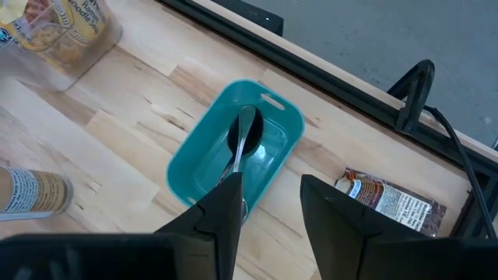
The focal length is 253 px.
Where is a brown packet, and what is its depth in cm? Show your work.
Location: (389, 198)
Opposite edges: (338, 179), (439, 222)
Apparent size = √((439 − 338)² + (222 − 179)²) = 110 px
Actual size ≈ 12.6 cm
Distance = focal length × actual size / apparent size = 253 × 12.6 / 110 = 29.0 cm
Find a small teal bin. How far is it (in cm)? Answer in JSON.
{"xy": [234, 151], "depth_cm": 31.4}
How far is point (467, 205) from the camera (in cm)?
29.7
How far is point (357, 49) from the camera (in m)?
1.296
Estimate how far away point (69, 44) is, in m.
0.332
